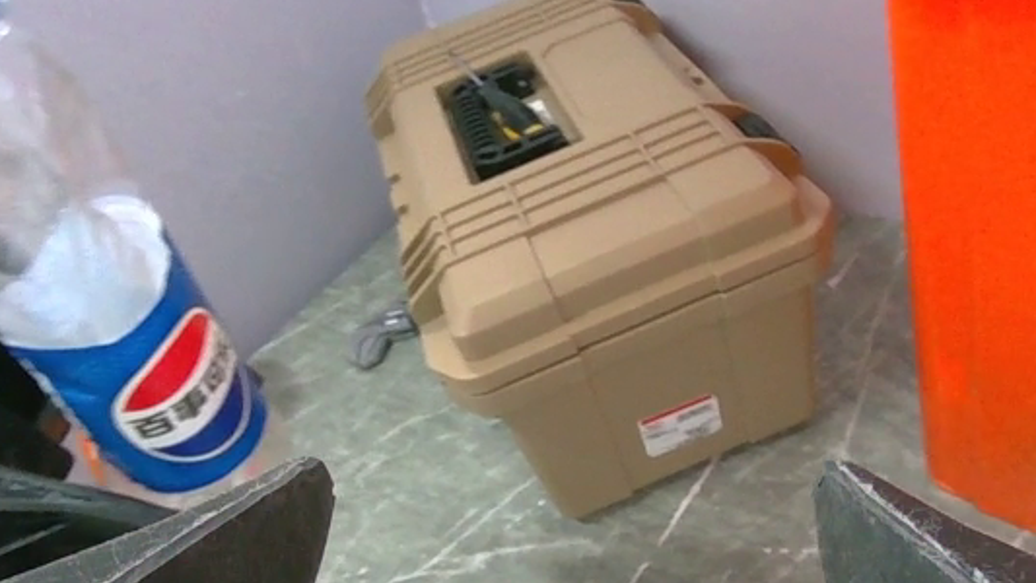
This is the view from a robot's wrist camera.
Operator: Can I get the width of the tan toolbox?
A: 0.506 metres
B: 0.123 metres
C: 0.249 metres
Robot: C
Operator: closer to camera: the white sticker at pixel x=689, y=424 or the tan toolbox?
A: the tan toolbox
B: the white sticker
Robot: A
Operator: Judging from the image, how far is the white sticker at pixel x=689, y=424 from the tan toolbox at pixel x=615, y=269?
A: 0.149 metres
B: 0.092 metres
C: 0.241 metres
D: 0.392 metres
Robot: A
